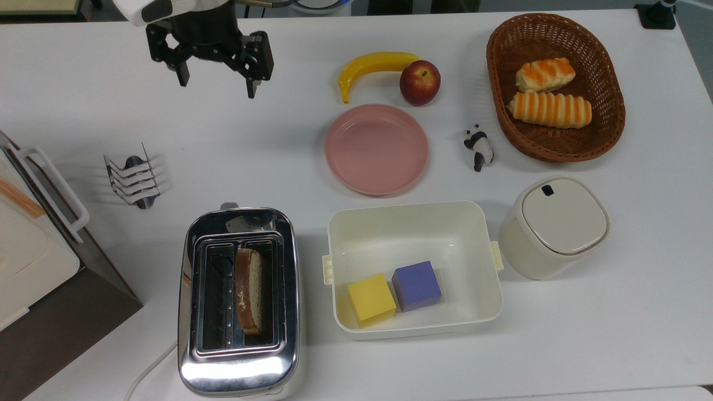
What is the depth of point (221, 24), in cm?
55.4
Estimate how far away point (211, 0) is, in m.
0.512
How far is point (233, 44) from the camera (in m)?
0.595
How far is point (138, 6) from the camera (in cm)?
47.9
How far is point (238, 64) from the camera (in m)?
0.621
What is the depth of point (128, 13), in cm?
48.0
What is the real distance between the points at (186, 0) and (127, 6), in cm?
5.6
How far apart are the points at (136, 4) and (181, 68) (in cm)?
17.7
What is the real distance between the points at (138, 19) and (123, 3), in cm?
1.8
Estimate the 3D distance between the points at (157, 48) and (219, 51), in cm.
8.5
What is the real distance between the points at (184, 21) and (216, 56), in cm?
6.9
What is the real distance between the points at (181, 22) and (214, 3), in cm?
5.1
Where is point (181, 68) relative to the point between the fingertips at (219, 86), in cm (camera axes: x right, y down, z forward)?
-4.1, -1.5, -3.2
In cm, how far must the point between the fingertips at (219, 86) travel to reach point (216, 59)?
6.7
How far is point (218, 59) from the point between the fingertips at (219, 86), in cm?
6.8
